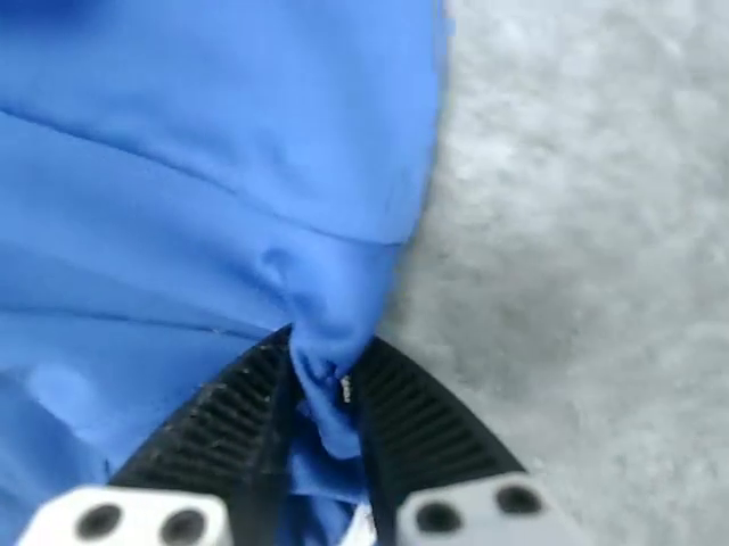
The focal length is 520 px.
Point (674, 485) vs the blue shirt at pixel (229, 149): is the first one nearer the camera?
No

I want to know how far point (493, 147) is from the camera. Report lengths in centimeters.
Seen from the camera, point (493, 147) lies at a depth of 10.8 centimeters.

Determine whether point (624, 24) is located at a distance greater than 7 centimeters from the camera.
Yes

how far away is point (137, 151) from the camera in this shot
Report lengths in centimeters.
In camera coordinates, point (137, 151) has a depth of 11.1 centimeters.

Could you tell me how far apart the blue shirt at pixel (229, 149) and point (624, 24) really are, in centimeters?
Measured point to point, the blue shirt at pixel (229, 149) and point (624, 24) are 8.0 centimeters apart.

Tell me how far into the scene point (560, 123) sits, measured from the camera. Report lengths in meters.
Measured from the camera, point (560, 123) is 0.104 meters away.

